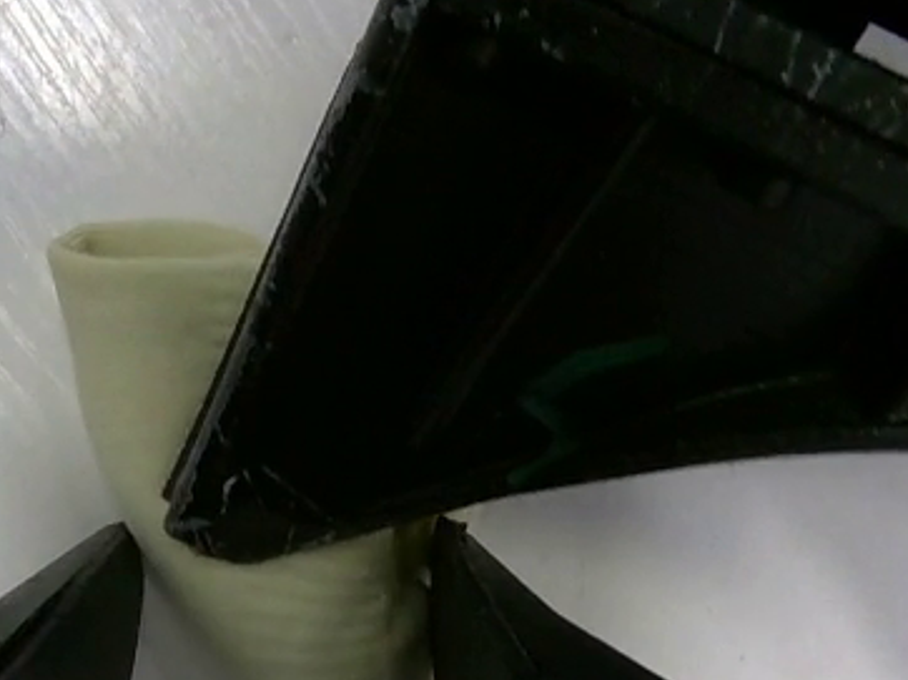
the beige sock at pixel (314,628) lateral position vs fingertips - 0.005 meters to the right
the beige sock at pixel (314,628) distance from viewpoint - 0.136 meters
